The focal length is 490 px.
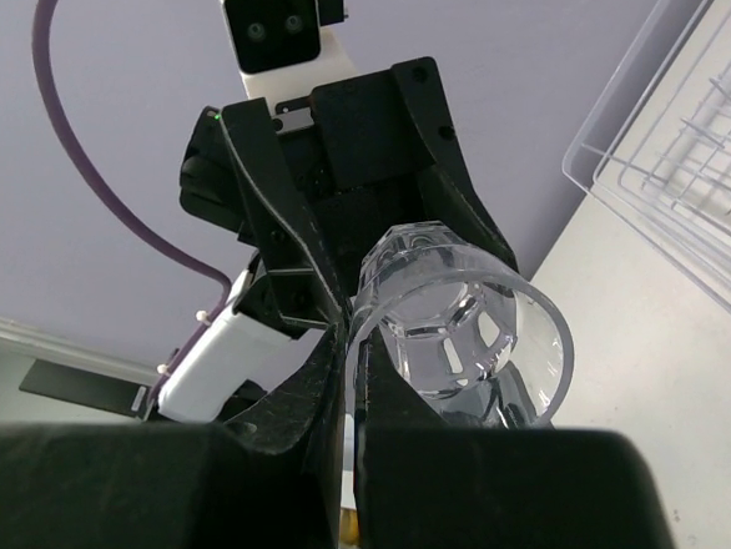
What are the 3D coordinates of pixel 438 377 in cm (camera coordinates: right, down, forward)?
(2.5, 3.5, 16.7)

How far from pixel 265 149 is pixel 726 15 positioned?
23.18 inches

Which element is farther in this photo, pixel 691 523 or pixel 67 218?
pixel 67 218

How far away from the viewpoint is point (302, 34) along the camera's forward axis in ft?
0.757

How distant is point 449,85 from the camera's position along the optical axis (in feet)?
2.084

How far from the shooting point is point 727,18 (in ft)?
1.717

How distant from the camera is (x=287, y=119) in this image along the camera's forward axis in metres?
0.232

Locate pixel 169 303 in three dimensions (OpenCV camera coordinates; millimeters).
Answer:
(-319, 48, 799)

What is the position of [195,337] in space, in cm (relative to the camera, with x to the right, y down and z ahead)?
(-15.9, 5.9, 45.9)

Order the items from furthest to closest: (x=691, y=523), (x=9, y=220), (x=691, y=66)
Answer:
1. (x=9, y=220)
2. (x=691, y=66)
3. (x=691, y=523)

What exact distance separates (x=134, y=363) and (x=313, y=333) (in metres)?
0.334

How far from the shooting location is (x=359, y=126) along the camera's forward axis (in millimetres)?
230

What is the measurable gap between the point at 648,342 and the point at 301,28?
1.506 ft

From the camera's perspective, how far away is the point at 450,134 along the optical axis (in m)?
0.216

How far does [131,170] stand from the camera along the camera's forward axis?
0.683 metres

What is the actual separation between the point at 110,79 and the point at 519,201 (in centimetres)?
57.8

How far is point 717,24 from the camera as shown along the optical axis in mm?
542

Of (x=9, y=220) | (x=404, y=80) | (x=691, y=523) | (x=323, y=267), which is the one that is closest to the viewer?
(x=323, y=267)

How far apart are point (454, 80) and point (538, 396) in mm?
565

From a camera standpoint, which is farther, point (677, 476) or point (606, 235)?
point (606, 235)

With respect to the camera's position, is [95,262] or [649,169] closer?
[649,169]

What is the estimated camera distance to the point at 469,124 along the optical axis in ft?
2.172

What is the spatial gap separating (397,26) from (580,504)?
2.140 feet
